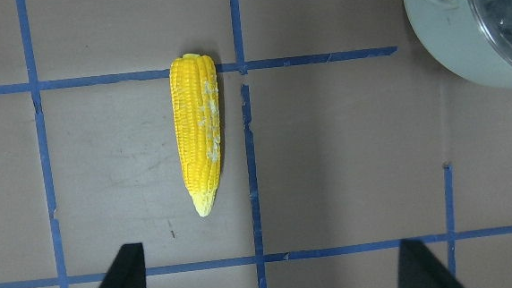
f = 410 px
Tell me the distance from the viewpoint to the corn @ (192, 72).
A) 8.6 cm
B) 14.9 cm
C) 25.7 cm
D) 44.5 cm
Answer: D) 44.5 cm
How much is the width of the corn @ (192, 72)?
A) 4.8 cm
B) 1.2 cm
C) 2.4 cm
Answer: A) 4.8 cm
